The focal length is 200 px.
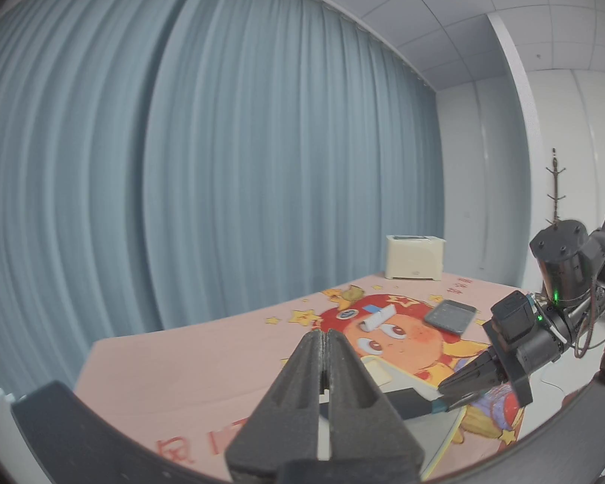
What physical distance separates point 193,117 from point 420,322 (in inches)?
45.25

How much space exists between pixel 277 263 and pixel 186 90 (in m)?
1.00

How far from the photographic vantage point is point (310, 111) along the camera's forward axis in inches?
41.41

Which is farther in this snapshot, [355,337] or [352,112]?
[352,112]

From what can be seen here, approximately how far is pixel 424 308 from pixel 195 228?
0.93m

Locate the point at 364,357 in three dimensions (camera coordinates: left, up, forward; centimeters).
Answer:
(-11.6, -22.2, 33.0)

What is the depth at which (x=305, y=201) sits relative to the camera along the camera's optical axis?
112.5 cm

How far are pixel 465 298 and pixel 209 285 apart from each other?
3.438ft

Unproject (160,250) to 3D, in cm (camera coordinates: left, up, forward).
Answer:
(61.7, -4.3, 73.8)

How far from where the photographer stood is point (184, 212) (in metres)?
0.79

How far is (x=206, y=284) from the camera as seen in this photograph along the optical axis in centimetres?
87.8

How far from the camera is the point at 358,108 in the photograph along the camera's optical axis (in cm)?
124.4

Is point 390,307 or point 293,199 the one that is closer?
point 390,307

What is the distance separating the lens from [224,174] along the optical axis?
876 millimetres

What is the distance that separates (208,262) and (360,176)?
1145 mm

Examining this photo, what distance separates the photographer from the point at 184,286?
0.83 meters

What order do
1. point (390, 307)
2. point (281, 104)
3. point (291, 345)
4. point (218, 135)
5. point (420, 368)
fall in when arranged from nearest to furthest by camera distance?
point (420, 368) → point (291, 345) → point (390, 307) → point (218, 135) → point (281, 104)

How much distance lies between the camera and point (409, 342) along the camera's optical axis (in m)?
0.35

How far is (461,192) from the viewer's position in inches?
79.37

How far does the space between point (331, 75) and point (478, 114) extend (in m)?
2.08

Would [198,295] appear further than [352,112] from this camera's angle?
No

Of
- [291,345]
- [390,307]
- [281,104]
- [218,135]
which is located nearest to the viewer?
[291,345]

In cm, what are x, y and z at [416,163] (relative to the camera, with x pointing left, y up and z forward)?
(-121.4, 83.2, 176.9)
